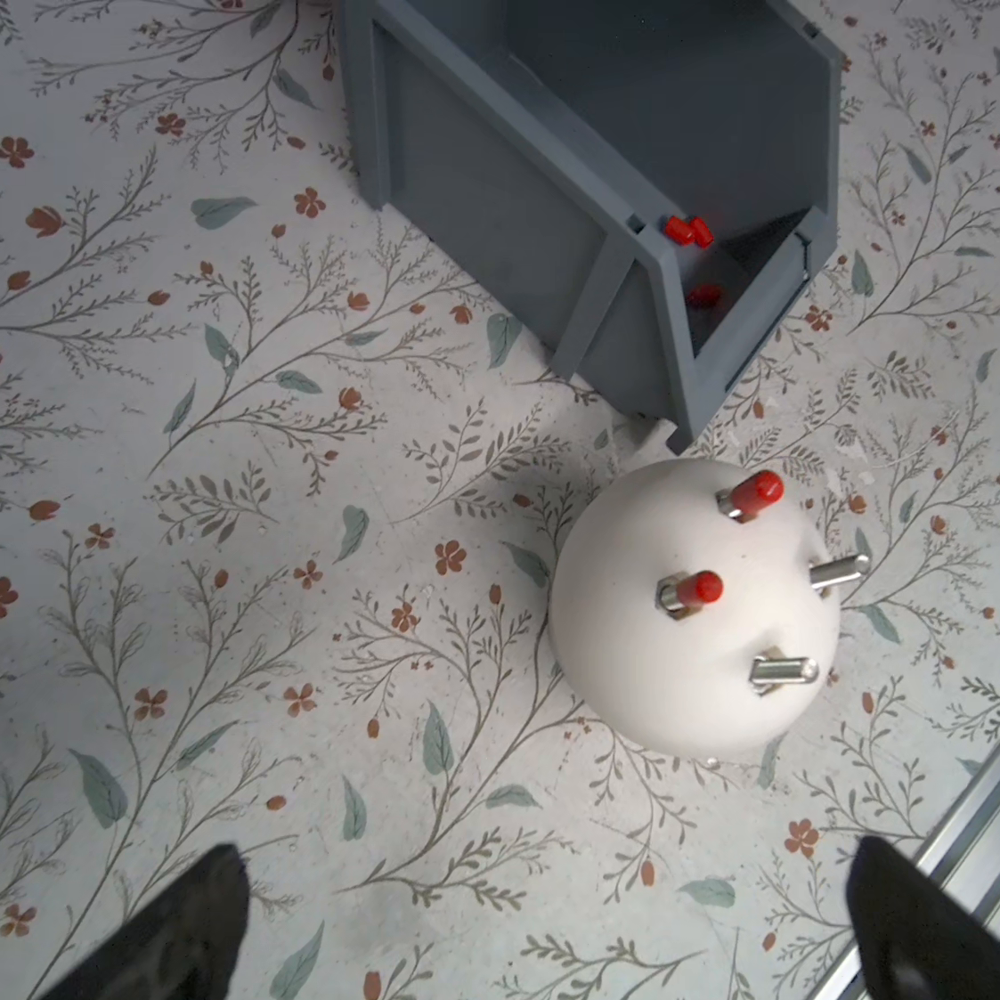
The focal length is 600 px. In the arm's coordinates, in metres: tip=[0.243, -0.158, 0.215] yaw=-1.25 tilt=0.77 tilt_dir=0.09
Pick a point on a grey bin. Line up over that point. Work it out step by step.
Grey bin: at (558, 191)
Going straight down, the gripper lands at: (447, 765)
Offset right in the image: about 0.028 m
Offset up in the image: about 0.211 m
Image right, in the arm's axes = (cos(yaw), sin(yaw)) = (cos(-1.25), sin(-1.25)) = (0.315, -0.949)
Image up, in the arm's axes = (-sin(yaw), cos(yaw)) = (0.949, 0.315)
Move = offset right * image right + offset up * image up = 0.028 * (0.315, -0.949) + 0.211 * (0.949, 0.315) = (0.209, 0.040) m
Goal = tip + move = (0.243, -0.158) + (0.209, 0.040) = (0.452, -0.118) m
Distance to move = sqrt(0.209^2 + 0.040^2) = 0.213 m
Lined up to begin with (within 0.02 m)? 0.213 >= 0.02, so no
